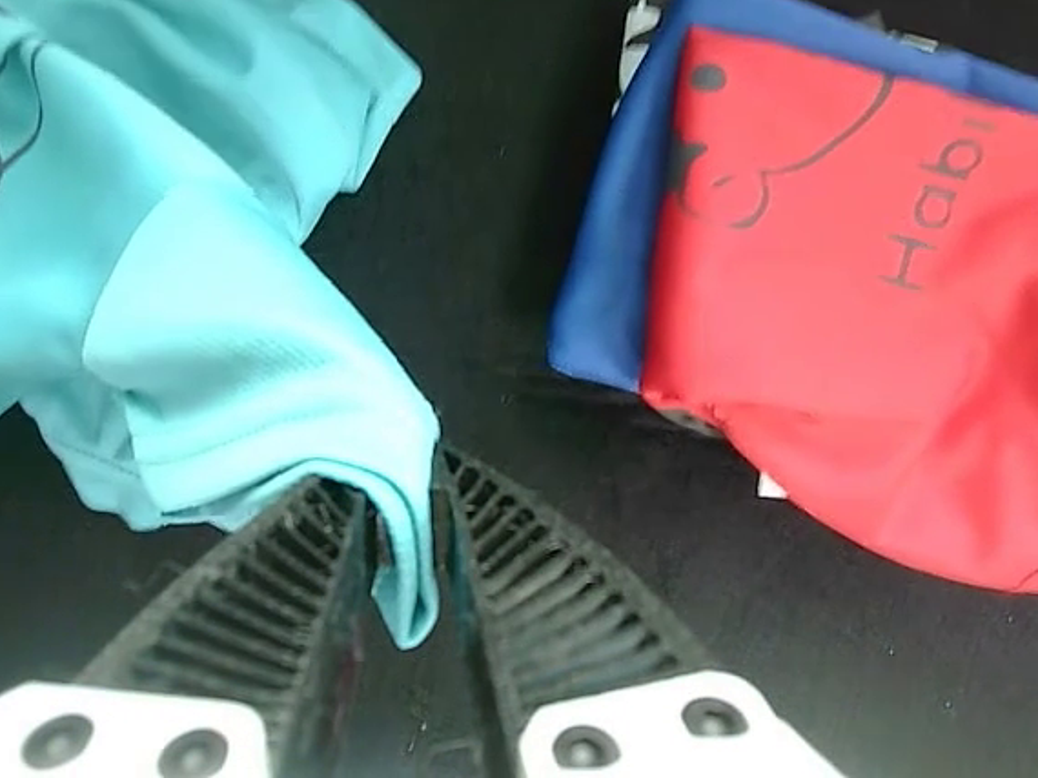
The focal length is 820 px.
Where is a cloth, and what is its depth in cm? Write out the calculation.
Pixel: (845, 281)
Opposite edges: (831, 525), (892, 75)
Size in the image = √((892 - 831)² + (525 - 75)²) = 454 px
Physical size ≈ 13.8 cm
Distance from the camera = focal length × physical size / size in the image = 820 × 13.8 / 454 = 24.9 cm
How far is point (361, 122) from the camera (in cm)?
28.0
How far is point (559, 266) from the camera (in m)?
0.30
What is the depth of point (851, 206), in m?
0.25
